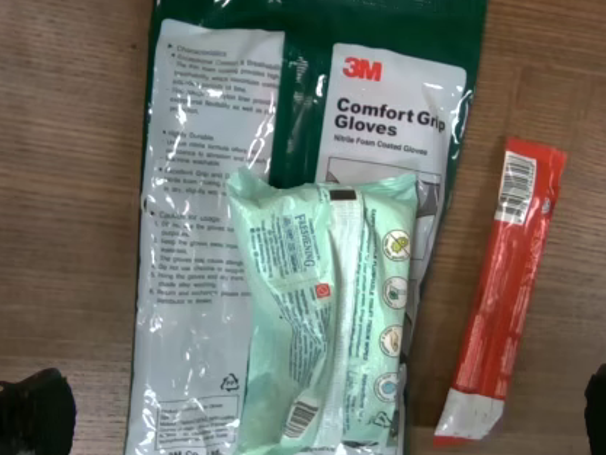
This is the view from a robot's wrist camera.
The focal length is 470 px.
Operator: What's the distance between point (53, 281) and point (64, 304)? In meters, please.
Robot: roughly 0.012 m
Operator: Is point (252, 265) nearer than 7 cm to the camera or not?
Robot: no
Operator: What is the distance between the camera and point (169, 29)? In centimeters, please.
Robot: Depth: 19.3 cm.
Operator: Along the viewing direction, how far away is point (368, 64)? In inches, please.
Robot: I'd say 7.7 in.
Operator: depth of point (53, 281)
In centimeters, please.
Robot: Somewhere near 21.9 cm.
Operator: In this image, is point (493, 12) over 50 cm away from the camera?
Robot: no
